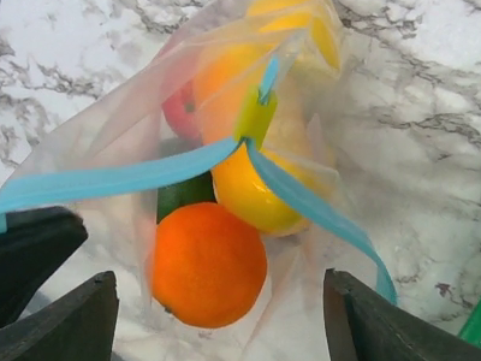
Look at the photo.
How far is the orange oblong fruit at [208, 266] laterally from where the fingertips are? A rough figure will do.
1 cm to the left
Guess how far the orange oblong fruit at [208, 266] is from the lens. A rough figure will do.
approx. 26 cm
